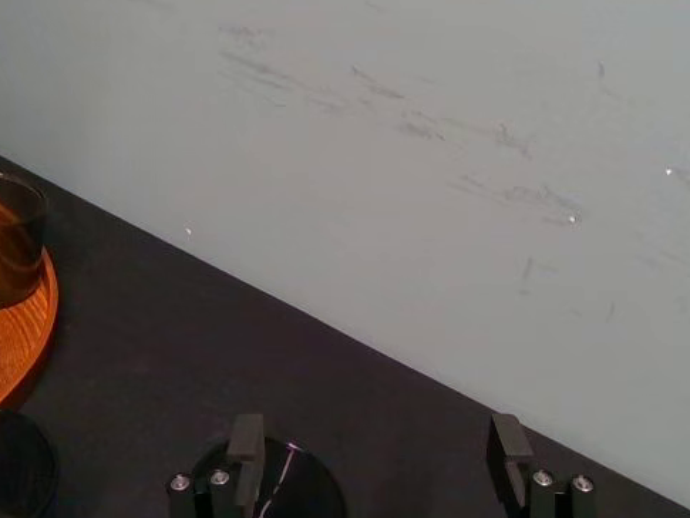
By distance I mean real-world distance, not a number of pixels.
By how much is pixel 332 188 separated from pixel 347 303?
0.303ft

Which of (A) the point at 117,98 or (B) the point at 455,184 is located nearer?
(B) the point at 455,184

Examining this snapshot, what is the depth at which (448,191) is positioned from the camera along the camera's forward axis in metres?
0.39

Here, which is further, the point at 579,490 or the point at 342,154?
the point at 342,154

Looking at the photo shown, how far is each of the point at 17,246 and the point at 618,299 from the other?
379 millimetres

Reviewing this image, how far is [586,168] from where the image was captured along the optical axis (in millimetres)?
359

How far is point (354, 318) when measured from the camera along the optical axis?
1.464ft

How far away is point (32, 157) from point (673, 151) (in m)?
0.51

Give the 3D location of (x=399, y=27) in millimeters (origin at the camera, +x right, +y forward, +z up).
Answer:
(36, 368, 152)

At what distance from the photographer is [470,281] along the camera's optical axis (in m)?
0.41

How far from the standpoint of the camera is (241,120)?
0.42 metres

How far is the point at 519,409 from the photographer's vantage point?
426 millimetres

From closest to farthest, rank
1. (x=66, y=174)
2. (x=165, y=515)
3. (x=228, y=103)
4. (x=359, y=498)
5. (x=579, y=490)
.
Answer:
(x=579, y=490) < (x=165, y=515) < (x=359, y=498) < (x=228, y=103) < (x=66, y=174)

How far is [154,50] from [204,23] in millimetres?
49

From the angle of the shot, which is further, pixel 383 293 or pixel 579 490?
pixel 383 293

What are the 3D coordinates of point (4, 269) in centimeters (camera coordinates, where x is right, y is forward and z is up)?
(-19.3, 32.1, -0.6)

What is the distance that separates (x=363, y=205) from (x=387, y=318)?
0.296 feet

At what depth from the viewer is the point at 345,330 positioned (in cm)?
45.3

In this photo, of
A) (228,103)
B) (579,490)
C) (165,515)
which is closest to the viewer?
(579,490)

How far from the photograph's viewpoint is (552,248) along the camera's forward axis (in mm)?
381

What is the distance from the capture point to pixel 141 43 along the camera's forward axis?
431mm

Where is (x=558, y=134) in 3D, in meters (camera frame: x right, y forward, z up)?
(0.138, 0.357, 0.080)

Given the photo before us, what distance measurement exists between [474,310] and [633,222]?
123 millimetres
